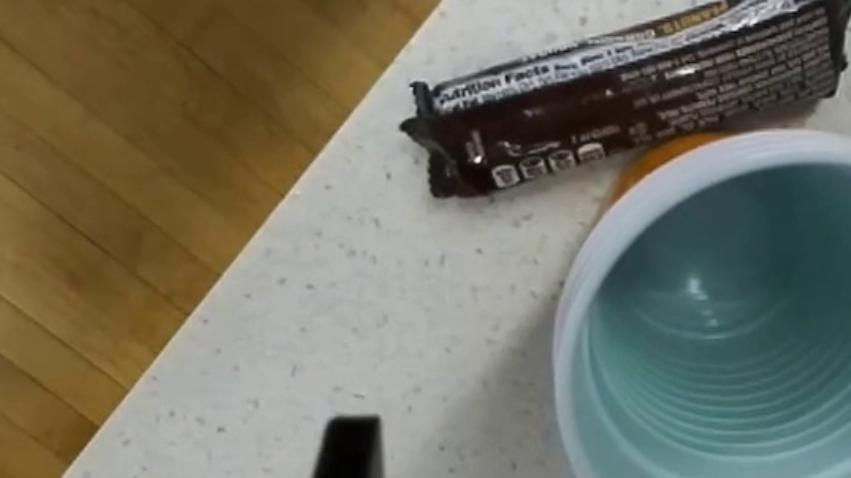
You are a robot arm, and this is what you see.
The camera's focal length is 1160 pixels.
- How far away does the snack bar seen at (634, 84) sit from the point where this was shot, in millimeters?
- 319 millimeters
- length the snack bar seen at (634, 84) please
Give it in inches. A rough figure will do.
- 5 inches
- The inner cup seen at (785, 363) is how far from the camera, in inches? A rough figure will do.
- 13 inches
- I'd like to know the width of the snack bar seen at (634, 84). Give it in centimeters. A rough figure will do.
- 3 centimeters
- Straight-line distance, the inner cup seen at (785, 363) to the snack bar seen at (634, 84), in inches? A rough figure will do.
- 3 inches
